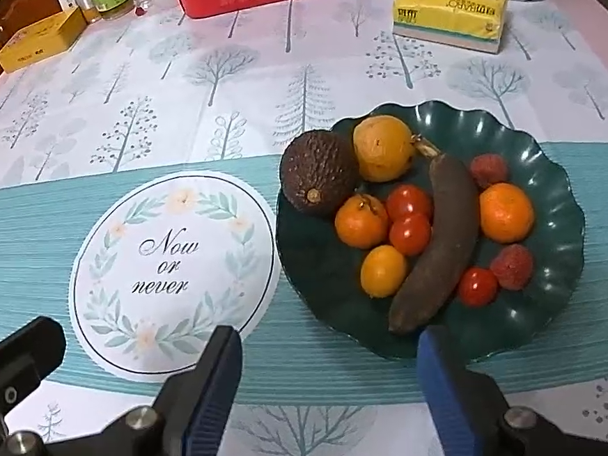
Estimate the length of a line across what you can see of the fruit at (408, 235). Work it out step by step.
Real size ≈ 3.0 cm
Edges: (398, 251), (422, 214)
Size in the image = sqrt((422 - 398)^2 + (251 - 214)^2) = 44 px
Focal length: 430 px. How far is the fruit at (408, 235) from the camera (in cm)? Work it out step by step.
Depth = focal length * real size / size in the image = 430 * 3.0 / 44 = 29.3 cm
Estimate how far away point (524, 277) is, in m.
0.272
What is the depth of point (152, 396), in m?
0.274
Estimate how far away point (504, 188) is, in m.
0.298
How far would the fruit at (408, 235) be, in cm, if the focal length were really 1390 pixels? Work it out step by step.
Depth = focal length * real size / size in the image = 1390 * 3.0 / 44 = 94.8 cm
